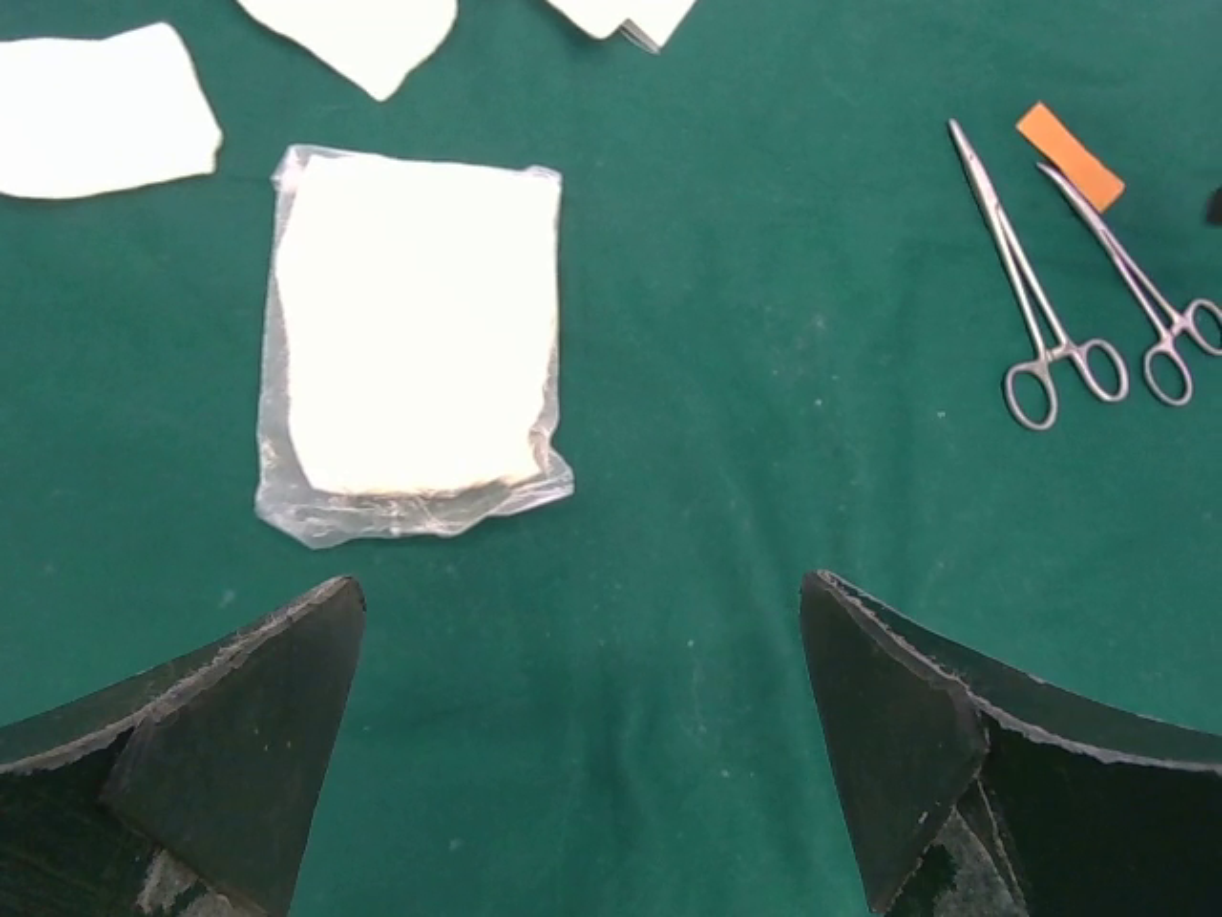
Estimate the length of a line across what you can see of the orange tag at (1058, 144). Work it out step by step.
Physical span: about 5.7 cm
Edges: (1028, 114), (1114, 200)
Apparent span = sqrt((1114 - 1028)^2 + (200 - 114)^2) = 122 px
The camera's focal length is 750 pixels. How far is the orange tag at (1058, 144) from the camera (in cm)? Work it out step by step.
Depth = focal length * physical span / apparent span = 750 * 5.7 / 122 = 35.0 cm
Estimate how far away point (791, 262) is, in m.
0.28
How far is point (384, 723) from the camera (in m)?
0.21
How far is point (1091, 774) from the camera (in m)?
0.06
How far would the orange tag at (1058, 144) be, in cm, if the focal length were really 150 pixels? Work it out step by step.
Depth = focal length * physical span / apparent span = 150 * 5.7 / 122 = 7.0 cm
